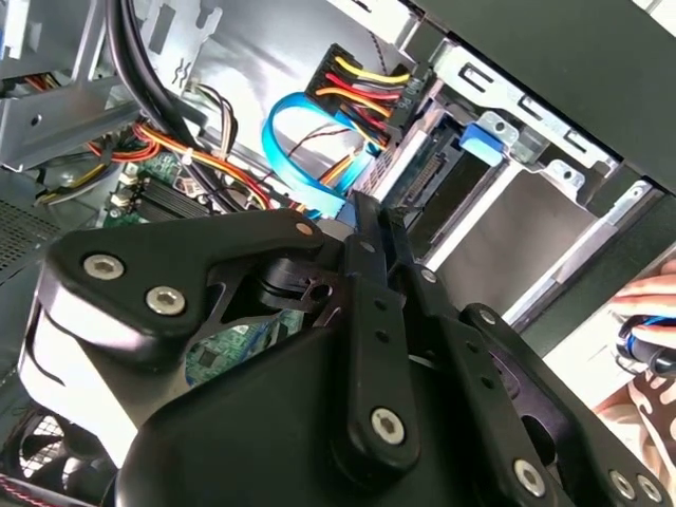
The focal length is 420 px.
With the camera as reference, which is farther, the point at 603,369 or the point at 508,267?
the point at 603,369

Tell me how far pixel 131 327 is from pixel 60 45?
0.894 ft

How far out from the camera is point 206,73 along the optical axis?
30.3 centimetres

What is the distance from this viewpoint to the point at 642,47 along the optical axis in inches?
5.17

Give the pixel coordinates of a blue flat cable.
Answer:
[278, 154]

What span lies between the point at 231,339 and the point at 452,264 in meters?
0.221

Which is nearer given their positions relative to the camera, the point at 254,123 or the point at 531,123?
the point at 531,123

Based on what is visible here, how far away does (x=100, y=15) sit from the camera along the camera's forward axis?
191 mm

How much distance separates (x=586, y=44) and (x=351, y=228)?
9.5cm

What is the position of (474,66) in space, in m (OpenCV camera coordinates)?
(0.046, -0.062, 0.140)

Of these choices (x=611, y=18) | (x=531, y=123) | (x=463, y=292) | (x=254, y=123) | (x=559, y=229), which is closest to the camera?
(x=611, y=18)

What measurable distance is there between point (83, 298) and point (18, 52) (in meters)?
0.136

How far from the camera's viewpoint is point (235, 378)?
70 mm

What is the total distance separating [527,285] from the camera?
0.676 ft

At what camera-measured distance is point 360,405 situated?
0.065 m

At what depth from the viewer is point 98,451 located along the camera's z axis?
12.78 inches

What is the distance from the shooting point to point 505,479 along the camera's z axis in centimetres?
6.2

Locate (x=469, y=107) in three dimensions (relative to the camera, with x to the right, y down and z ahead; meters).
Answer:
(0.053, -0.057, 0.166)
